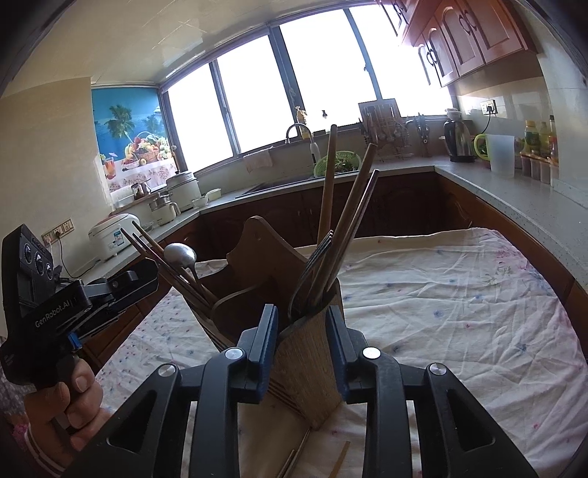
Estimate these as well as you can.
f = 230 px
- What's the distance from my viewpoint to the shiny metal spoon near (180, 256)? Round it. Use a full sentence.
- Relative to the camera, the shiny metal spoon near (180, 256) sits at a depth of 21 centimeters.
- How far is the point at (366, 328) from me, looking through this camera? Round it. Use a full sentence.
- Seen from the camera, the point at (366, 328) lies at a depth of 28 centimeters.
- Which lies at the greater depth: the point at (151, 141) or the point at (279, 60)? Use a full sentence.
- Comparing the point at (151, 141) with the point at (279, 60), the object at greater depth is the point at (151, 141).
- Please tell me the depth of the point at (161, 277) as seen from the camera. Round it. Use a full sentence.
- The estimated depth of the point at (161, 277) from the camera is 106 centimeters.
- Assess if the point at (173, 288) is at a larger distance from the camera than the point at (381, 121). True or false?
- False.
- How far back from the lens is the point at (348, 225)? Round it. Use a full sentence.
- Seen from the camera, the point at (348, 225) lies at a depth of 13 centimeters.
